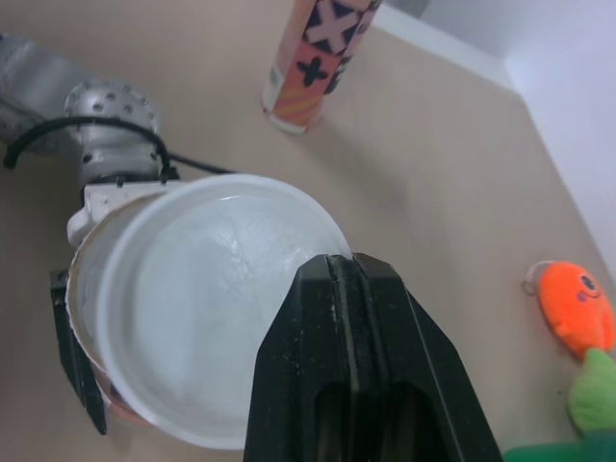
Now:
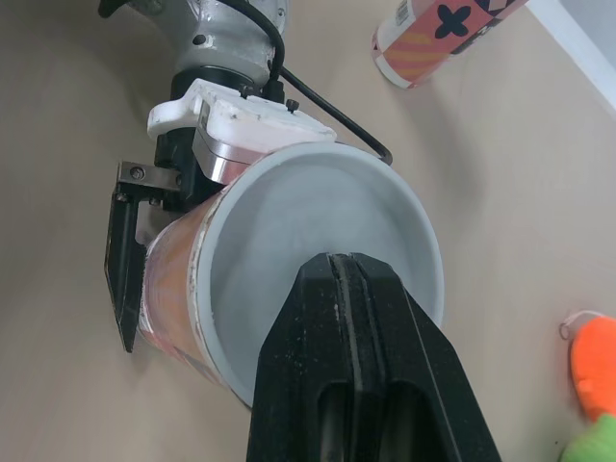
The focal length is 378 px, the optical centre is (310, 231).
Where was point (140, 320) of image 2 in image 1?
[103, 400]
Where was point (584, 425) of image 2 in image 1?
[578, 366]
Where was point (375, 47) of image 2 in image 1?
[265, 110]
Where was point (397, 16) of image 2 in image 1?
[271, 81]
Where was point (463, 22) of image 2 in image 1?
[320, 68]
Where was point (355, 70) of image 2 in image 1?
[253, 133]
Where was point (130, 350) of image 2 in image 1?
[104, 432]
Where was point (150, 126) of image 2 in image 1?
[70, 237]
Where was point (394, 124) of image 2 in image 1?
[302, 165]
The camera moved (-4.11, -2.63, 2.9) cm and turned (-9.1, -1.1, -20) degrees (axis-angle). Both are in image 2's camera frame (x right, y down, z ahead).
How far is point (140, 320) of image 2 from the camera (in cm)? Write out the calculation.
In image 1: (103, 400)
Lens distortion: small
Corrected for the turn = (103, 400) rotated by (9.1, 1.1, 20) degrees = (88, 258)
Disparity in y = 258 - 320 = -62 px
Pixels from centre = 258 - 231 = 27 px
Depth = (focal length * move down - pixels from centre * move ahead) / disparity = (378 * (-2.63) - 27 * 2.9) / (-62) = (-994.14 - 78.3) / (-62) = -1072.44 / (-62) = 17.3 cm
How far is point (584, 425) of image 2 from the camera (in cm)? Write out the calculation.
In image 1: (578, 366)
Lens distortion: small
Corrected for the turn = (578, 366) rotated by (9.1, 1.1, 20) degrees = (523, 383)
Disparity in x = 523 - 584 = -61 px
Pixels from centre = 523 - 310 = 213 px
Depth = (focal length * move right - pixels from centre * move ahead) / disparity = (378 * (-4.11) - 213 * 2.9) / (-61) = (-1553.58 - 617.7) / (-61) = -2171.28 / (-61) = 35.6 cm
